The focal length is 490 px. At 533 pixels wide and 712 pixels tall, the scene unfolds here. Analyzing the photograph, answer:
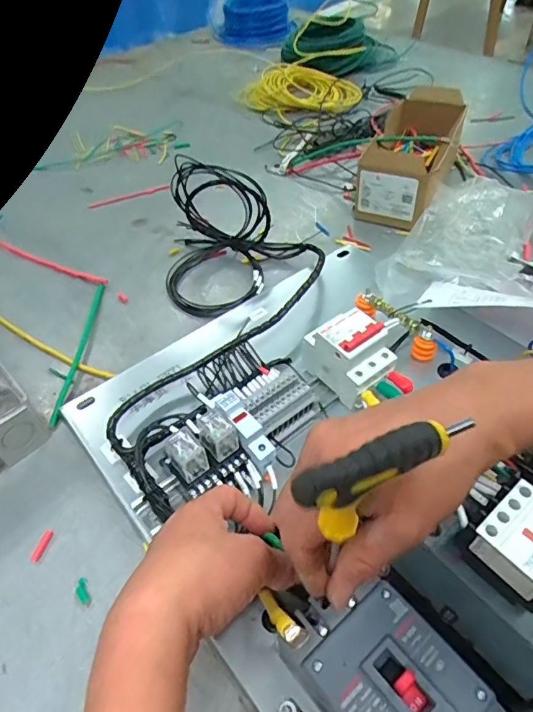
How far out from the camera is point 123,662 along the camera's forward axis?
215mm

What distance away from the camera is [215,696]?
0.349 m

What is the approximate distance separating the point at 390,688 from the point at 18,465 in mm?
377

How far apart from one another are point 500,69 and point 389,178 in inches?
24.35

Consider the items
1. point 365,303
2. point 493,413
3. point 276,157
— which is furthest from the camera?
point 276,157

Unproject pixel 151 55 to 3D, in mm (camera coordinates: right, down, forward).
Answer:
(-271, -707, 1137)

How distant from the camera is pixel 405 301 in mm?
570

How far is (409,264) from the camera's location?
0.572 meters

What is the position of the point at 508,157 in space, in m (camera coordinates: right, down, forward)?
(0.393, -0.322, 0.796)

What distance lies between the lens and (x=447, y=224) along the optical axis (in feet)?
1.895

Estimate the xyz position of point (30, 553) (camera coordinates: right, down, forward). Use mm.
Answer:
(-201, 168, 418)

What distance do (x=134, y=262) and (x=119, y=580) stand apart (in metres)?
0.417

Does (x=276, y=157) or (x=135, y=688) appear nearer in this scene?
(x=135, y=688)

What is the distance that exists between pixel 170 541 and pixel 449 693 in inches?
7.04

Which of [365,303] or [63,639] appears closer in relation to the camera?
[63,639]

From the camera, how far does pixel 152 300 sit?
61.9 centimetres

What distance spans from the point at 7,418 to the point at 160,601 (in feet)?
0.940

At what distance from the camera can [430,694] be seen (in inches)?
10.85

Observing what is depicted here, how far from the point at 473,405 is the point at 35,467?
0.402 metres

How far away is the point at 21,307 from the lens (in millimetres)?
637

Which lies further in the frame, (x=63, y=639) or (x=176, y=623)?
(x=63, y=639)

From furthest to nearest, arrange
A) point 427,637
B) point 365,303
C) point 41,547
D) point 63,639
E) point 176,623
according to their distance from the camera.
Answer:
point 365,303, point 41,547, point 63,639, point 427,637, point 176,623

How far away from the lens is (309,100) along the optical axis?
920mm
